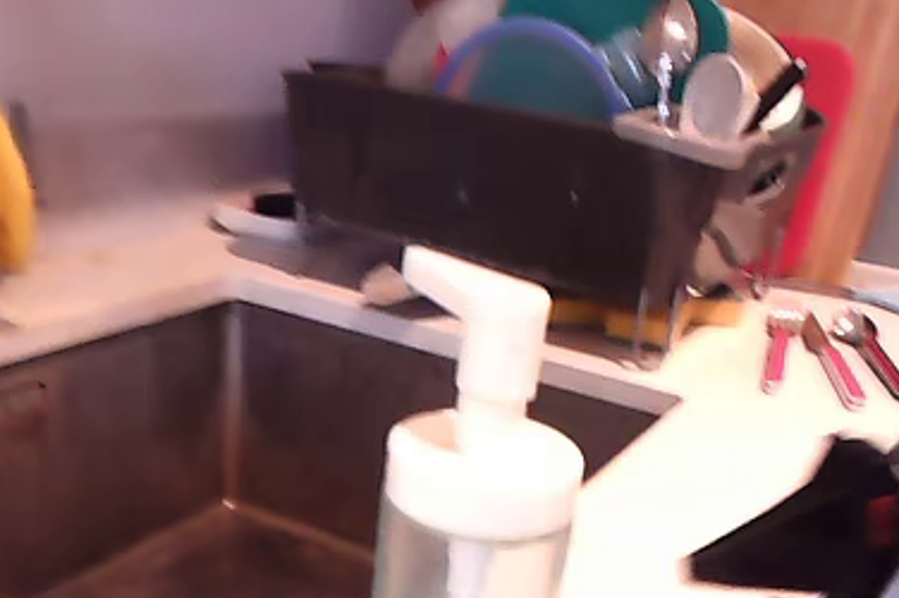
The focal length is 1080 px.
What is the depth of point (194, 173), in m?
0.989
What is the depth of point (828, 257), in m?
1.058
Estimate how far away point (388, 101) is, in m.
0.776
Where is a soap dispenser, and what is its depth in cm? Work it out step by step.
Pixel: (481, 479)
Edges: (384, 491), (572, 509)
Apparent span = sqrt((572 - 384)^2 + (509 - 491)^2) = 189 px
True span: about 5.5 cm
Distance = focal length * true span / apparent span = 1080 * 5.5 / 189 = 31.4 cm
